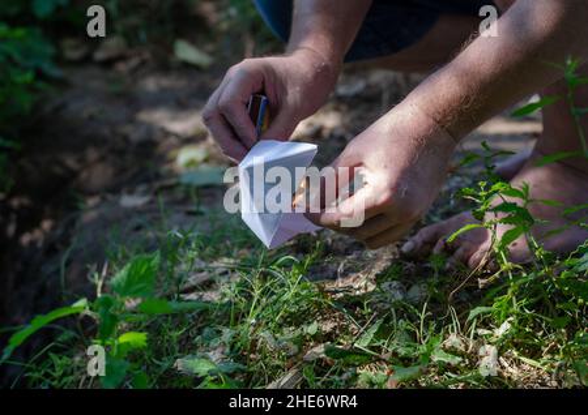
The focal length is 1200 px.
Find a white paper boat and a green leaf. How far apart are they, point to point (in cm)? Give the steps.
White paper boat: at (259, 184), depth ≈ 98.5 cm
Green leaf: at (170, 307), depth ≈ 100.4 cm
Offset in the image plane ≈ 12.7 cm
Depth offset = 100.4 - 98.5 = 1.9 cm
Distance = √(offset in the image plane² + depth offset²) = √(12.7² + 1.9²) = 12.8 cm
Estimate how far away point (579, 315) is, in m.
1.009
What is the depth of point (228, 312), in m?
1.114
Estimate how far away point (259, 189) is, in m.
0.984
